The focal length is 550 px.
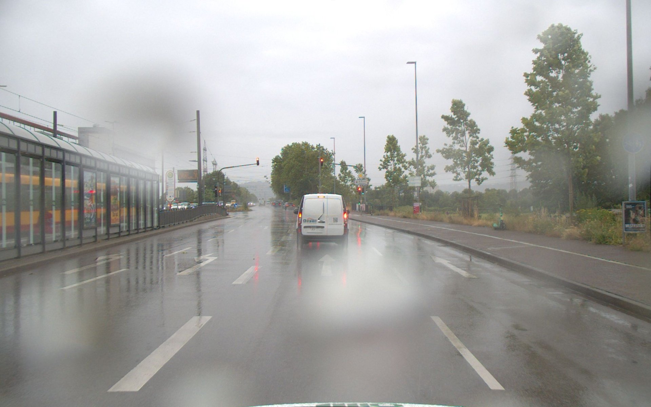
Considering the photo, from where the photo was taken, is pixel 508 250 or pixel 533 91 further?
pixel 533 91

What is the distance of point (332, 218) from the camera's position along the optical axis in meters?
17.7

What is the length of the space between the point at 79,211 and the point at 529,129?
17.7 metres

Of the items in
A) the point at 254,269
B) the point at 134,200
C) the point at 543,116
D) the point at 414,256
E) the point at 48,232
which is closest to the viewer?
the point at 254,269

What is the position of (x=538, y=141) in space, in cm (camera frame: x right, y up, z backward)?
(816, 218, -2153)

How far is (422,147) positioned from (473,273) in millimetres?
38719

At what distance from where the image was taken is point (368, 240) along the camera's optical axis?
66.7 m

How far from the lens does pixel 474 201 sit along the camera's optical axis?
1398 inches

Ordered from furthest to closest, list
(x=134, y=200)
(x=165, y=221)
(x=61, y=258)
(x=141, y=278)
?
(x=165, y=221)
(x=134, y=200)
(x=61, y=258)
(x=141, y=278)

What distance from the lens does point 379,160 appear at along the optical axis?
2370 inches

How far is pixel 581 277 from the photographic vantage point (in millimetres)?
10398

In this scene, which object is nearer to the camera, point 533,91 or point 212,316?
point 212,316

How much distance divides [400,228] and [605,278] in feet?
70.0

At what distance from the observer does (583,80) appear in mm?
21721

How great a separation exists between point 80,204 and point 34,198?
311 cm

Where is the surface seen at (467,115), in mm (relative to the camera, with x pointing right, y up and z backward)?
(8899, 5260, -35694)

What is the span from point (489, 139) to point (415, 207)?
1025cm

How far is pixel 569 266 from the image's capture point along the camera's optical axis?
1193cm

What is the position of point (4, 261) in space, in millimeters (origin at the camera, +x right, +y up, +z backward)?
(-7407, -1322, -12419)

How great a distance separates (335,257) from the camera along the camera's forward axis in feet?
58.1

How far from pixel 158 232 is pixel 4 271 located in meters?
14.0

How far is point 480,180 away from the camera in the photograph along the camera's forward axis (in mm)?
34849

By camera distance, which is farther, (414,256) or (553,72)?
(414,256)
